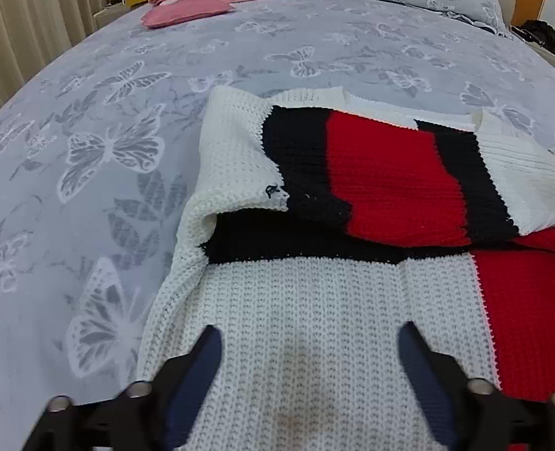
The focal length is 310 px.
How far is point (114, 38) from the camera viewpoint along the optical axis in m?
0.642

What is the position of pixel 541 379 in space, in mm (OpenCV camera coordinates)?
(174, 101, 126)

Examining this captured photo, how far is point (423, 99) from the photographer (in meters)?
0.353

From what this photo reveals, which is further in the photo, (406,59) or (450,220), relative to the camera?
(406,59)

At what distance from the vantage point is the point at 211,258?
199 mm

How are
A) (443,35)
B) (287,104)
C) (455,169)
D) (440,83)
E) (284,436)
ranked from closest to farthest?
(284,436)
(455,169)
(287,104)
(440,83)
(443,35)

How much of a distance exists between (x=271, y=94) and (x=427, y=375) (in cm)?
34.6

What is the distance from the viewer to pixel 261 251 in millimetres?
200

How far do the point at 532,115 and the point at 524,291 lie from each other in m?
0.410

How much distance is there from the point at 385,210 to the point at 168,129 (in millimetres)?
244

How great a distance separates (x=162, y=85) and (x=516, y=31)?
1.903 meters

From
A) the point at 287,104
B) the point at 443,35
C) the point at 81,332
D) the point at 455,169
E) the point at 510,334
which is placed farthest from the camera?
the point at 443,35

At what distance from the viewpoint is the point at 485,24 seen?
0.799 metres

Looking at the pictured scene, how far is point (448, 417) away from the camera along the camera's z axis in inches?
2.33

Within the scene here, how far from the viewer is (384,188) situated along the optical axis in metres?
0.211

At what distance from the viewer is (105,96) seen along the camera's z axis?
0.389 m

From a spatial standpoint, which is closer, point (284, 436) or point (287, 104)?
point (284, 436)

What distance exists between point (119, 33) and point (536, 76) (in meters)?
1.173

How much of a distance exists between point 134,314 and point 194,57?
445 mm

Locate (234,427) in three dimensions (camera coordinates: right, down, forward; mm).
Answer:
(-25, 104, 133)

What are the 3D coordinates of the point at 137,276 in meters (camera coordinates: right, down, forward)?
(-0.101, 0.035, 0.201)

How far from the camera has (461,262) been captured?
18.8cm

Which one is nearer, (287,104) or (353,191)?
(353,191)
